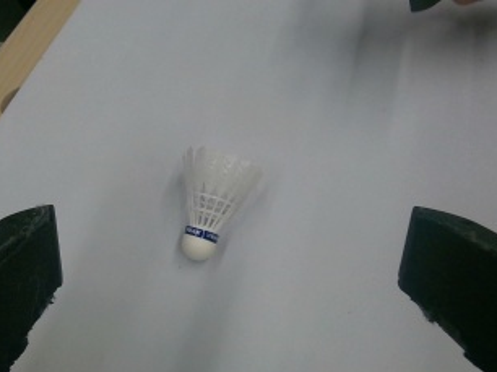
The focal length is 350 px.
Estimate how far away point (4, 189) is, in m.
0.347
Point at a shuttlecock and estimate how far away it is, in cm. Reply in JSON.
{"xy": [215, 202], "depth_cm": 26.2}
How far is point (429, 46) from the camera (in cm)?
34.8
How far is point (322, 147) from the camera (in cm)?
31.5
